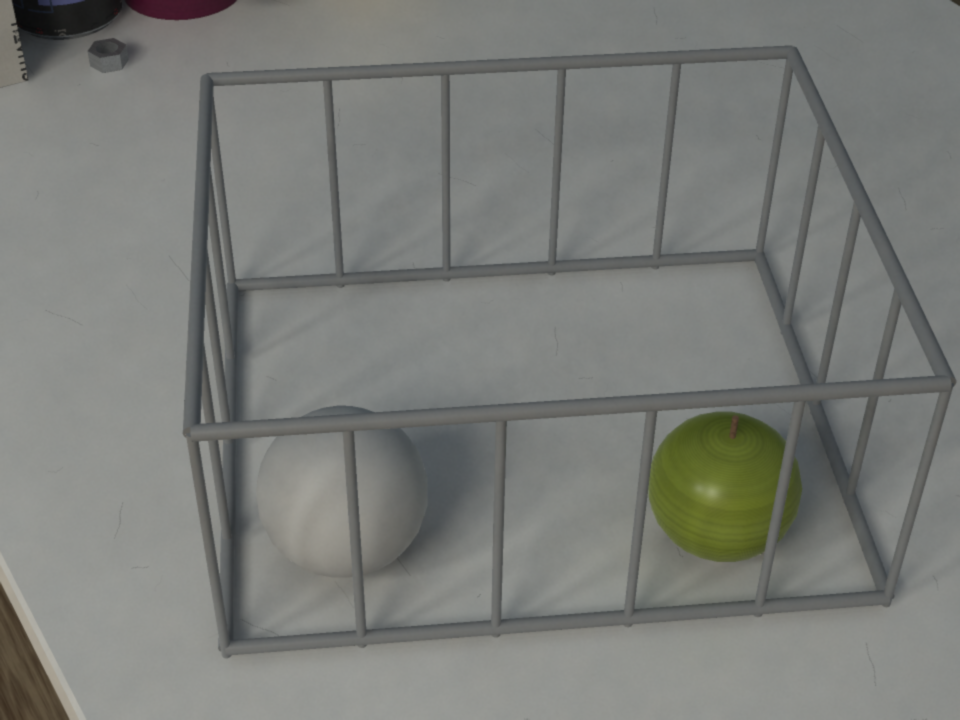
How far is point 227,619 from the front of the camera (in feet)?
1.98

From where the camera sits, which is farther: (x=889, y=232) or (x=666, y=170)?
(x=889, y=232)

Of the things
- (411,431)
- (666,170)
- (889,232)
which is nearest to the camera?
(411,431)

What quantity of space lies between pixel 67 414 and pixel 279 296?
0.387 ft

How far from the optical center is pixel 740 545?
0.61 meters

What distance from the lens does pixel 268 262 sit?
77.5cm

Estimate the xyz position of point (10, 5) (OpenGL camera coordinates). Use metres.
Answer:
(-0.255, 0.193, -0.861)

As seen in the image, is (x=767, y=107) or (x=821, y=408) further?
(x=767, y=107)

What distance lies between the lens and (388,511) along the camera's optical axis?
0.59 metres

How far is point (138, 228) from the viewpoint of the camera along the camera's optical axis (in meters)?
0.79

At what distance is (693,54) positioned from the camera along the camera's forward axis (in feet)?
2.28

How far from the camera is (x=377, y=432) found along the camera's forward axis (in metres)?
0.60

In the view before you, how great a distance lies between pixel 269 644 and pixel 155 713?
4.8 centimetres

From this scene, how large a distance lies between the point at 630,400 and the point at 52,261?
0.36 m

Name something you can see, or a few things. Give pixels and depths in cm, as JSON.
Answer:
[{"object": "nut", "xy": [108, 55], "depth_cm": 89.6}]

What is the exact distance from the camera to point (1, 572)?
2.105ft

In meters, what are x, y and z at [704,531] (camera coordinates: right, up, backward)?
(0.086, -0.066, -0.605)

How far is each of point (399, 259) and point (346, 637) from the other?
0.778ft
